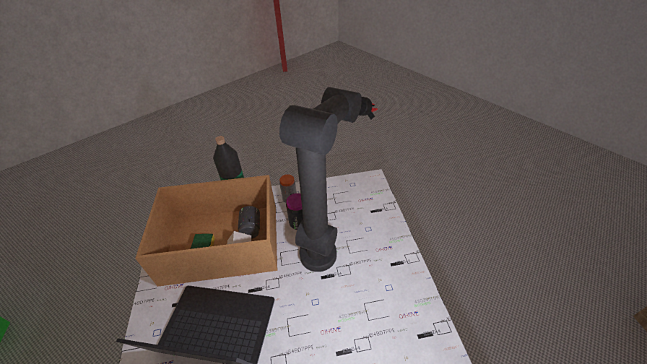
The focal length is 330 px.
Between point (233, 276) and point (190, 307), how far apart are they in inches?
6.16

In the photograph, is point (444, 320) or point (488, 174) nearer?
point (444, 320)

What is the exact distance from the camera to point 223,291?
1.06 meters

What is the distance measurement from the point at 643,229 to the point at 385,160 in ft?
5.62

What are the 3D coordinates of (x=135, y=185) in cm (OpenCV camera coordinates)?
(-148.1, 2.6, 258.9)

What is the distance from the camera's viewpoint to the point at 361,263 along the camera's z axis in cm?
112.8

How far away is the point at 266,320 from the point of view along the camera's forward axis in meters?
0.99

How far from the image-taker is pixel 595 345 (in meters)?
1.63

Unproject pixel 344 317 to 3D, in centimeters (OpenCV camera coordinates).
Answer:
(6.3, 41.1, 99.9)

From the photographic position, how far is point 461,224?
2.20 m

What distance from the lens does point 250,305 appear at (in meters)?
1.02

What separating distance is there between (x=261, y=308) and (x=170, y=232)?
476 millimetres

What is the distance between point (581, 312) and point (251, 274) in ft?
5.84

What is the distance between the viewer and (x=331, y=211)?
4.273ft

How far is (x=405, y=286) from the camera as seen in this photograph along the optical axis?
41.87 inches

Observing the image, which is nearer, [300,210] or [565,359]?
[300,210]

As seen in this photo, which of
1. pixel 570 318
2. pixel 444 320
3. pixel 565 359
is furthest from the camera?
pixel 570 318
